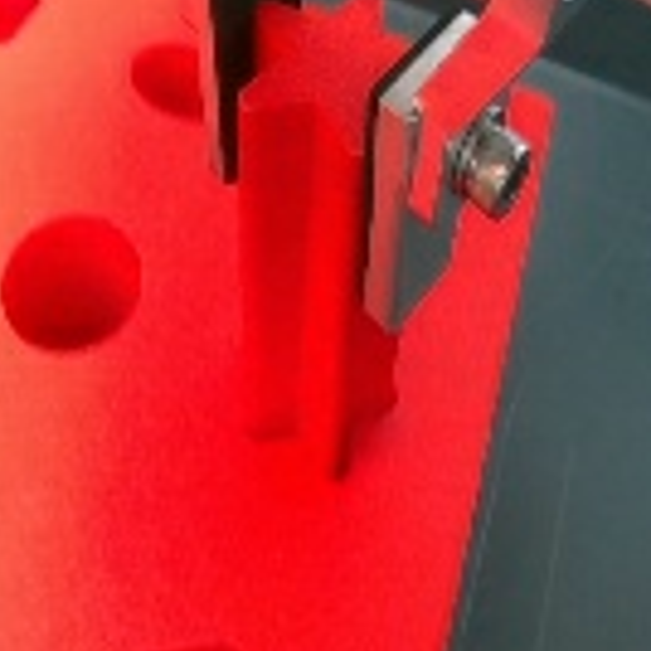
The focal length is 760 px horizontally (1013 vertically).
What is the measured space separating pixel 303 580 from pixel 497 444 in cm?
10.1

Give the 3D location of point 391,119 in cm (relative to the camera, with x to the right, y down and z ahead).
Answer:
(0.9, -2.2, 11.1)

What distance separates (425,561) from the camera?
6.37 inches

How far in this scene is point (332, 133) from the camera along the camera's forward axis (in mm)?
121

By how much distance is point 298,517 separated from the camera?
163 mm

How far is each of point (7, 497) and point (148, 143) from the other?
0.298 feet

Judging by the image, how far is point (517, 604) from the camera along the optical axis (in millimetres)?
212

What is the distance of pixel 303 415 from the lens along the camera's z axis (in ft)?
0.540

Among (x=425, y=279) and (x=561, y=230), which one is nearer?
(x=425, y=279)

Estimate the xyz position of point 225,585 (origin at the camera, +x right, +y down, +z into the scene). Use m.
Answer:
(-0.021, 0.040, 0.154)

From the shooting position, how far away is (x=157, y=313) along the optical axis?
0.186m

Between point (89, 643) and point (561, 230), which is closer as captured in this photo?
point (89, 643)

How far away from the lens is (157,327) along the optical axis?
0.184 meters

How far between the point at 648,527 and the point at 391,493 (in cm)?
10.3

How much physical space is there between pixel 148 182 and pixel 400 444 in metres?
0.089

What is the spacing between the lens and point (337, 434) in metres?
0.162

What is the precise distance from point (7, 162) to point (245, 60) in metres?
0.099

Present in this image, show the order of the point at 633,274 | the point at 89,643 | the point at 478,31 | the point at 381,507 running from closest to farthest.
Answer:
the point at 478,31 < the point at 89,643 < the point at 381,507 < the point at 633,274

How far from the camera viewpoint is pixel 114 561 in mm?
153

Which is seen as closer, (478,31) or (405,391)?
(478,31)

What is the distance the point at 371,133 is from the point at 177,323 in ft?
0.273

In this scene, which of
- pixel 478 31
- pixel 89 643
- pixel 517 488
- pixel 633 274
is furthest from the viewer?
pixel 633 274

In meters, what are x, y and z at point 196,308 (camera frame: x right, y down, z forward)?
(-0.032, -0.003, 0.188)
